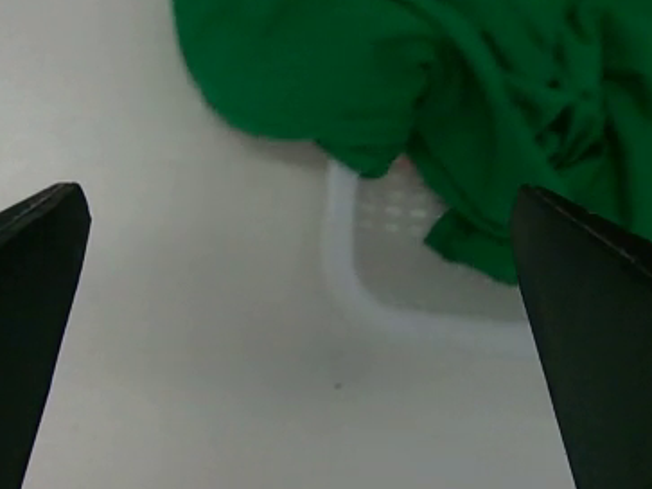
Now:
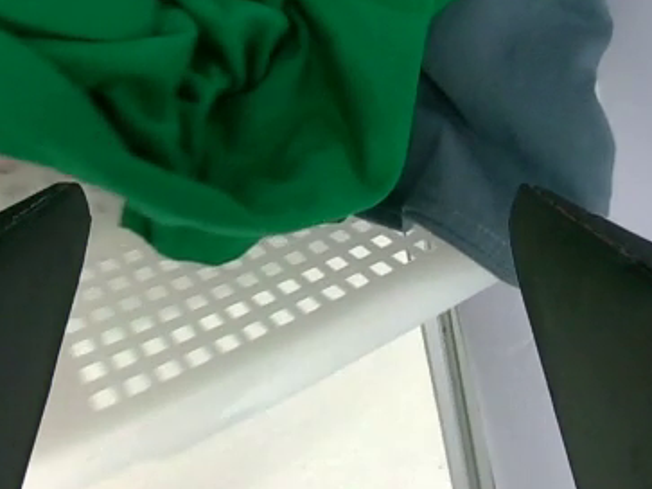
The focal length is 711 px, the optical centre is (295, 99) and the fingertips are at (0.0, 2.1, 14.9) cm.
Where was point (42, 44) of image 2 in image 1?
[503, 67]
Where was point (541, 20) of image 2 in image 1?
out of view
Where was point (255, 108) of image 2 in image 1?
[568, 178]
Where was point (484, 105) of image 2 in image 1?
out of view
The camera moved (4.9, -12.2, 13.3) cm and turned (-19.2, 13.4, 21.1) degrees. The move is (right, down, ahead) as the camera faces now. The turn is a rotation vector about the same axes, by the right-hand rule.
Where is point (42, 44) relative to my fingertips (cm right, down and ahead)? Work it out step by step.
In image 1: (503, 67)
Lens distortion: small
With the camera's turn undone = (503, 67) rotated by (19.2, -13.4, -21.1) degrees = (272, -223)
Parallax in y = -223 − 44 = -267 px
Pixels from centre = -223 − 99 = -322 px
Depth = (focal length × move down − pixels from centre × move ahead) / parallax = (711 × (-12.2) − (-322) × 13.3) / (-267) = (-8674.2 − (-4282.6)) / (-267) = -4391.6 / (-267) = 16.4 cm
Right of the camera = (x − centre x) × depth / focal length = (42 − 295) × 16.4 / 711 = -5.8 cm
Down from the camera = (y − centre y) × depth / focal length = (44 − 99) × 16.4 / 711 = -1.3 cm
Offset = (right, down, depth) − fingertips = (-5.8, -1.3, 16.4) − (0.0, 2.1, 14.9) = (-5.8, -3.4, 1.5) cm
Would the fingertips close on that exact spot? no
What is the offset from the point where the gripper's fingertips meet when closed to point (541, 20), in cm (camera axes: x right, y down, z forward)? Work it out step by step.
In image 1: out of view, so can't triangulate
Depth ≈ 26.4 cm
Right of the camera = (x − centre x) × depth / focal length = (541 − 295) × 26.4 / 711 = 9.1 cm
Down from the camera = (y − centre y) × depth / focal length = (20 − 99) × 26.4 / 711 = -2.9 cm
Offset = (right, down, depth) − fingertips = (9.1, -2.9, 26.4) − (0.0, 2.1, 14.9) = (9.1, -5.0, 11.5) cm
Would the fingertips close on that exact spot? no
